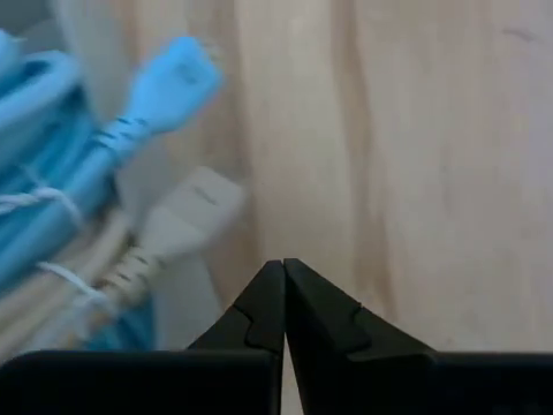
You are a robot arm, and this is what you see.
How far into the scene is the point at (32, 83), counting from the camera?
10 centimetres

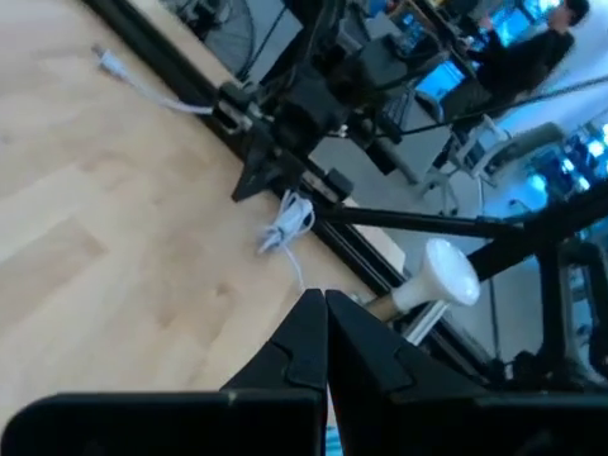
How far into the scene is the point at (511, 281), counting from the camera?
392 centimetres

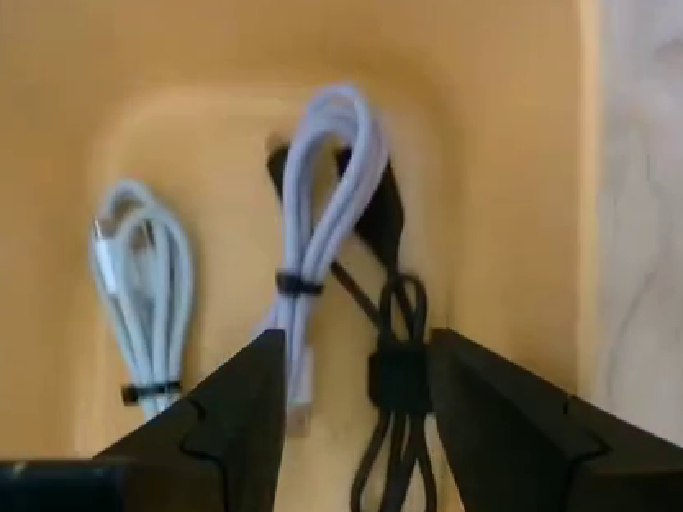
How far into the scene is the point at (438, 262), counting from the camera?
16 centimetres

